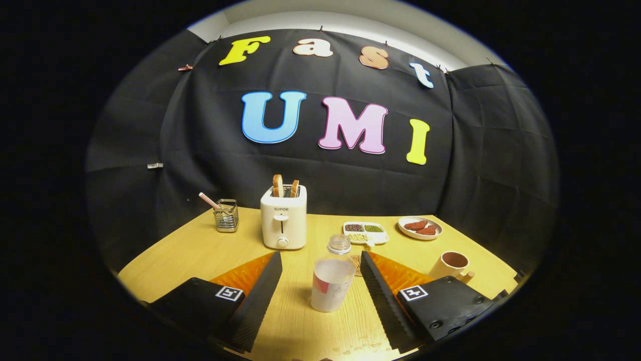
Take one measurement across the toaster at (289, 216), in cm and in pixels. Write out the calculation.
Actual span ≈ 11.2 cm
Edges: (261, 216), (306, 216)
Span in pixels = 306 - 261 = 45 px
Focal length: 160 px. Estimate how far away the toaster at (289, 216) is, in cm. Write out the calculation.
Distance = focal length * actual span / span in pixels = 160 * 11.2 / 45 = 39.8 cm
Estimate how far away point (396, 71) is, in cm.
74.5
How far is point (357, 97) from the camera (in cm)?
73.1
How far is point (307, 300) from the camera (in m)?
0.235
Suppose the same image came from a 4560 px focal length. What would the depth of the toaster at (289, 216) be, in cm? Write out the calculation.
Distance = focal length * actual span / span in pixels = 4560 * 11.2 / 45 = 1134.9 cm
